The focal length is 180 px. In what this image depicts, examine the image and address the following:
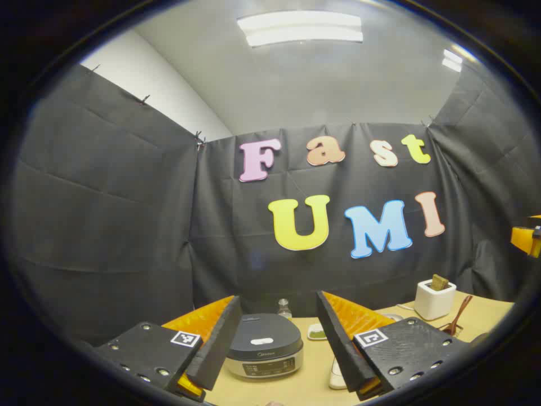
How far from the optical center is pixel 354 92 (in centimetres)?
190.0

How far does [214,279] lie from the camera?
0.949m

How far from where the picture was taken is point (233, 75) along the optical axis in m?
2.115

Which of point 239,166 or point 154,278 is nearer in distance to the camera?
point 154,278

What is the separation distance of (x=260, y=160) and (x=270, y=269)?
0.780 metres

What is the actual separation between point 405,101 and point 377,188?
7.172ft

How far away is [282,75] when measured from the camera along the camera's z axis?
6.528 ft

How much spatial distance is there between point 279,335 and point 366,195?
2.911 feet

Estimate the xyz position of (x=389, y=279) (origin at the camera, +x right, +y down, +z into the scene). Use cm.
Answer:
(61.6, 45.8, 70.7)

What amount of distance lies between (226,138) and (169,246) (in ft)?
3.325

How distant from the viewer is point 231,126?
317.2cm

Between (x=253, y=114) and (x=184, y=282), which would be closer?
(x=184, y=282)

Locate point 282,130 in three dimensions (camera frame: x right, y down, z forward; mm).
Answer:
(86, -618, 1252)

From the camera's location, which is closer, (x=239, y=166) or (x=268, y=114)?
(x=239, y=166)

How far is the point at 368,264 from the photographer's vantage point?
0.778 m

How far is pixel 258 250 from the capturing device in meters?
0.961

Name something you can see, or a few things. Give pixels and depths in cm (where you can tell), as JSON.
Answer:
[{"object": "small bottle", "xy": [284, 308], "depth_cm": 73.3}, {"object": "dark-lidded rice cooker", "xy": [263, 352]}]

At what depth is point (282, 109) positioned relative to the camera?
256.8 centimetres
